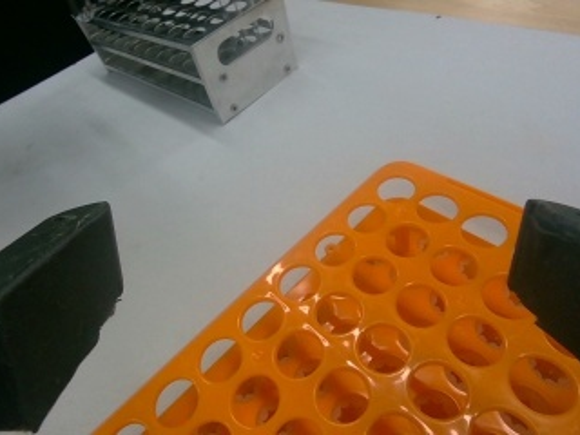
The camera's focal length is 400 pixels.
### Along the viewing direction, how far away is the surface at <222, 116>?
Close to 13.6 inches.

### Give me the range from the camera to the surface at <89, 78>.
The surface at <89, 78> sits about 19.2 inches away.

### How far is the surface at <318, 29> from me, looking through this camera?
17.1 inches from the camera.

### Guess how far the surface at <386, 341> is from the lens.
About 5.8 inches.

